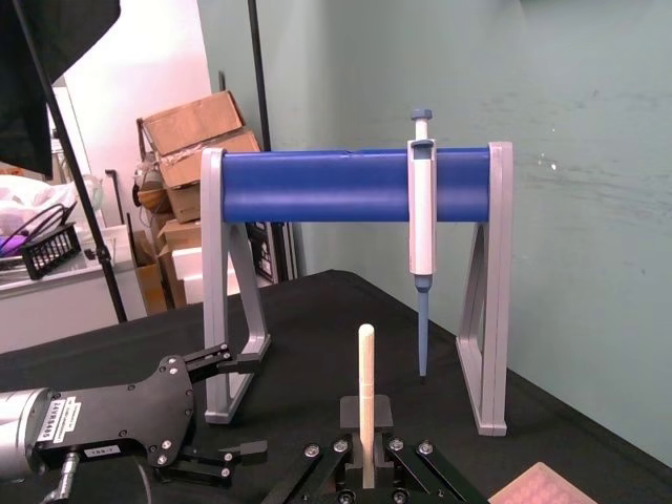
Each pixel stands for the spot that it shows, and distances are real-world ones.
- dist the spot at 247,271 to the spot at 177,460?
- Straight line: 26.1 centimeters.
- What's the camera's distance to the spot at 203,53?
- Looks like 236.3 centimeters.
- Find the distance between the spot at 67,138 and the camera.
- Close to 93.7 centimeters.
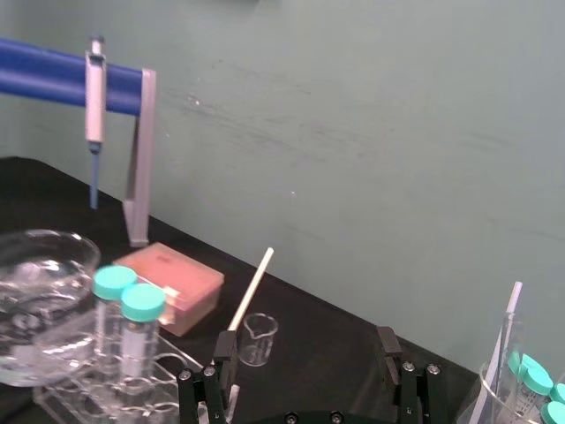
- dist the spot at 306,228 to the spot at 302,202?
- Straight line: 6.5 centimeters.
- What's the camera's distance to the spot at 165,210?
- Looks like 104.5 centimeters.
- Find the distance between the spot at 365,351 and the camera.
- Close to 47.9 centimeters.
